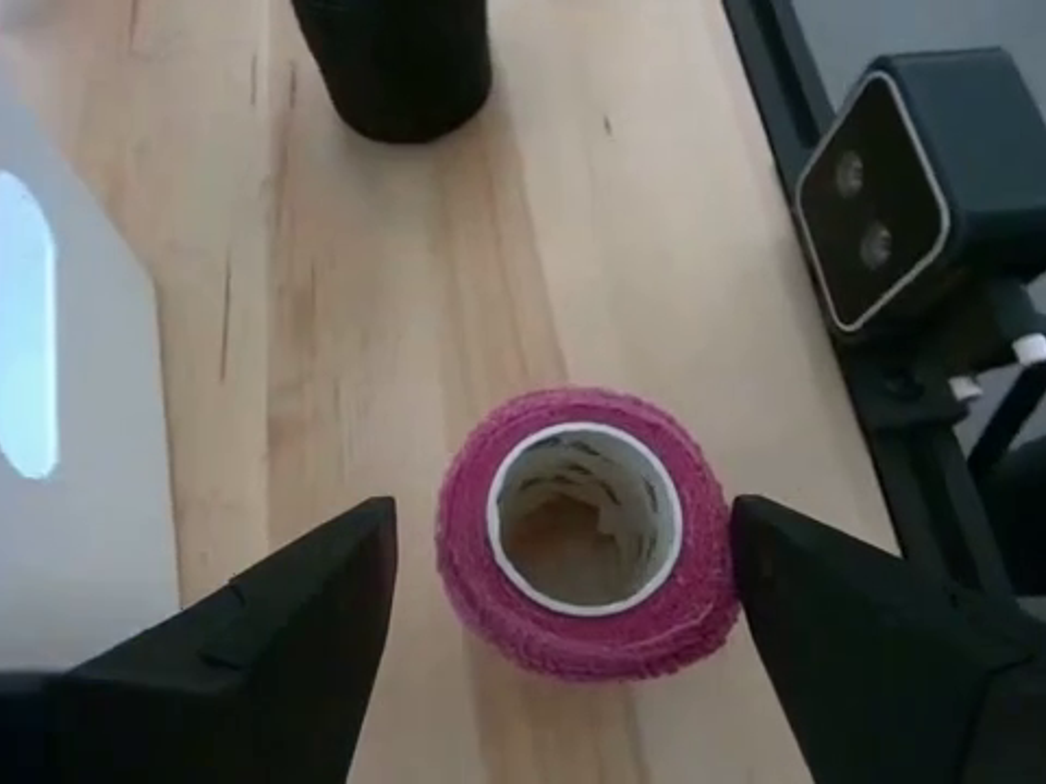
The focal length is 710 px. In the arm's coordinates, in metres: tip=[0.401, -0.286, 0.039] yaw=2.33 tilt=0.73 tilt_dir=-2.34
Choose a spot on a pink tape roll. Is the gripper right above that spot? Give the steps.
Pink tape roll: pixel (587, 530)
Where the gripper would land: (557, 569)
Error right in the image ≈ 0.007 m
Error up in the image ≈ 0.009 m
Image right, in the arm's axes = (cos(yaw), sin(yaw)) = (cos(2.33), sin(2.33)) = (-0.688, 0.725)
Image up, in the arm's axes = (-sin(yaw), cos(yaw)) = (-0.725, -0.688)
Move = error right * image right + error up * image up = 0.007 * (-0.688, 0.725) + 0.009 * (-0.725, -0.688) = (-0.011, -0.001) m
Goal = tip + move = (0.401, -0.286) + (-0.011, -0.001) = (0.390, -0.287) m
Distance to move = sqrt((-0.011)^2 + (-0.001)^2) = 0.011 m
Lined up (within 0.02 m)? 0.011 < 0.02, so yes
